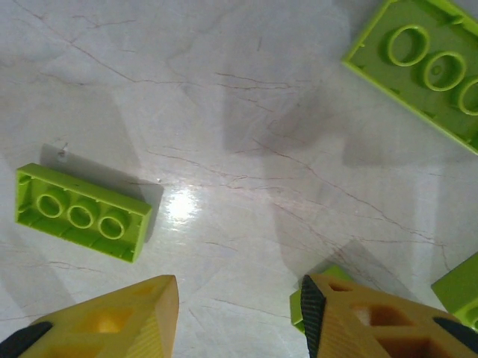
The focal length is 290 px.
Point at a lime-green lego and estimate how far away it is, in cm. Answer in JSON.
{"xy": [82, 212], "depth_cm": 14.9}
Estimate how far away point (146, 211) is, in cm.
13.9
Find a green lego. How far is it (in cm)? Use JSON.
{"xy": [457, 289], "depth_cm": 13.8}
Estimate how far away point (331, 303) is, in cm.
7.0
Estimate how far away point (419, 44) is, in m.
0.10
